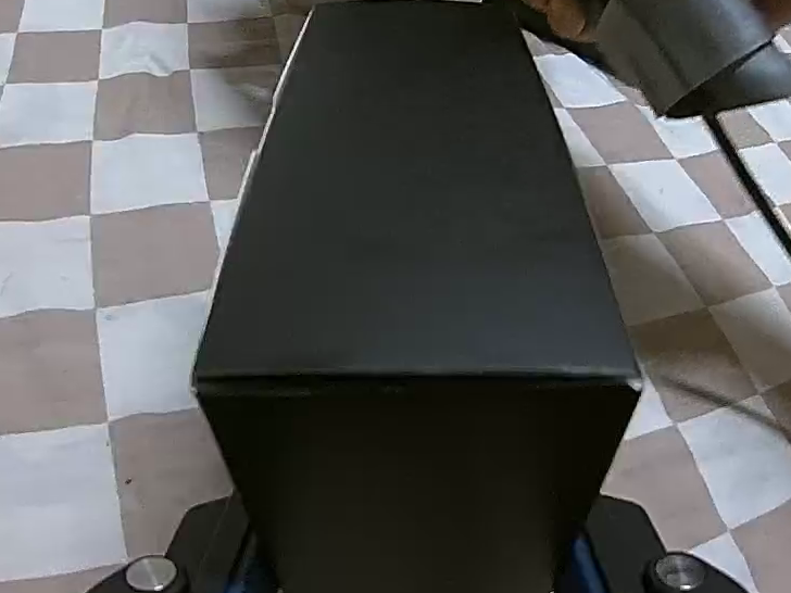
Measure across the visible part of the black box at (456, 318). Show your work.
True size ≈ 4.3 cm
Edges: (200, 403), (606, 269)
Size in pixels = √((606 − 200)² + (403 − 269)²) = 428 px
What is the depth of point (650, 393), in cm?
19.6
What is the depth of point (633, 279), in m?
0.226
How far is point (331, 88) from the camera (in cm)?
9.8
